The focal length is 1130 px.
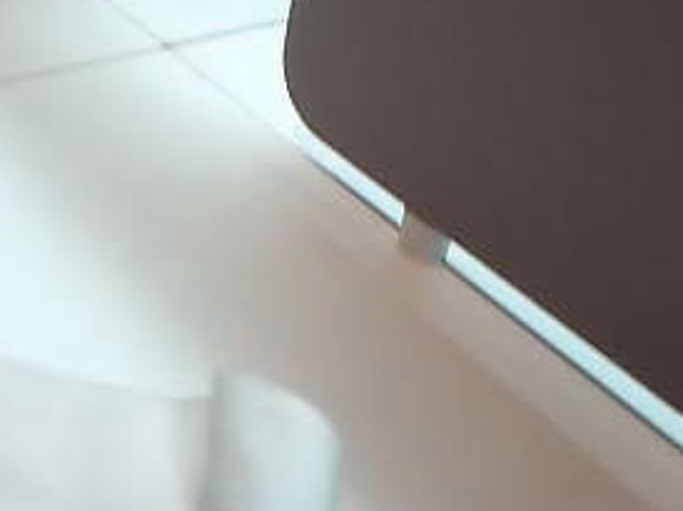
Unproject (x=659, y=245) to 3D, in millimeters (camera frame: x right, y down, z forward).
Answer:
(111, -3, 393)

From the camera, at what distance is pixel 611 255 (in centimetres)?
41.0

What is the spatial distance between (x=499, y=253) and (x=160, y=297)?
0.441 ft

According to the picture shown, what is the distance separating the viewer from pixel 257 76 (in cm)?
60.3

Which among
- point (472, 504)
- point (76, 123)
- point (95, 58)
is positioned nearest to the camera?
point (472, 504)

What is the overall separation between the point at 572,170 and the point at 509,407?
94 mm

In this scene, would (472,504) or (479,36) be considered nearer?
(472,504)

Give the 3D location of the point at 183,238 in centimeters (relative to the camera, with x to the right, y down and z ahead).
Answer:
(-6.6, -0.8, 48.1)

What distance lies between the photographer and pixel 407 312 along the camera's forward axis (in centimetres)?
46.9

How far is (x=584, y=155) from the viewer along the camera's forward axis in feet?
1.324

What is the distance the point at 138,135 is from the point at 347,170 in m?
0.100

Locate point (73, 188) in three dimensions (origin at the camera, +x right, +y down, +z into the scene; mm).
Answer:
(-115, -29, 493)

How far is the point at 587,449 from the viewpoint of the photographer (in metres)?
0.426

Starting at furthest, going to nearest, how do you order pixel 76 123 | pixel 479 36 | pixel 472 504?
1. pixel 76 123
2. pixel 479 36
3. pixel 472 504

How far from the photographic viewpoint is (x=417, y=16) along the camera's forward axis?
0.440 meters

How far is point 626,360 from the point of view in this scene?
422 millimetres

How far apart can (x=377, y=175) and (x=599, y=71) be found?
0.132m

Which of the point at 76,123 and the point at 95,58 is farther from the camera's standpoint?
the point at 95,58

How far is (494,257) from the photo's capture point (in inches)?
17.93

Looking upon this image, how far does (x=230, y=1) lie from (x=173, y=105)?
0.440 feet

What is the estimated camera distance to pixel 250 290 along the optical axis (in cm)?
46.2

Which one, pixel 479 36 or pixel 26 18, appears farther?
pixel 26 18

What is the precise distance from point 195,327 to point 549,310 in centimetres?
13.7
